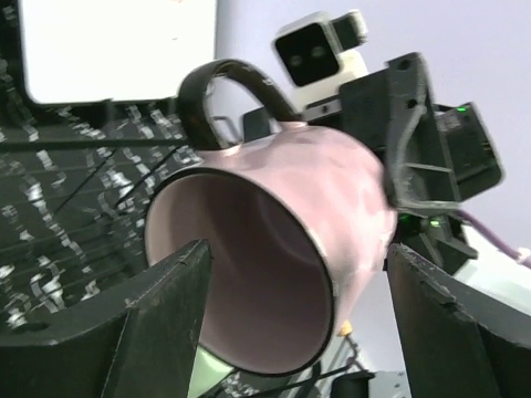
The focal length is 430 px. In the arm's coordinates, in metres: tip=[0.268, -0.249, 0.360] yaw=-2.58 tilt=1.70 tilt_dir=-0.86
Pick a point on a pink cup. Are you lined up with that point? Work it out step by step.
Pink cup: pixel (276, 181)
Going straight down, the gripper lands at: (300, 252)
Offset right in the image ≈ -0.020 m
Offset up in the image ≈ 0.017 m
Image right, in the arm's axes = (cos(yaw), sin(yaw)) = (cos(-2.58), sin(-2.58)) = (-0.846, -0.533)
Image up, in the arm's axes = (-sin(yaw), cos(yaw)) = (0.533, -0.846)
Move = offset right · image right + offset up · image up = -0.020 · (-0.846, -0.533) + 0.017 · (0.533, -0.846) = (0.026, -0.004) m
Goal = tip + move = (0.268, -0.249) + (0.026, -0.004) = (0.294, -0.253) m
Length of the move = √(0.026² + (-0.004)²) = 0.026 m
Lined up (within 0.02 m)? 0.026 ≥ 0.02, so no
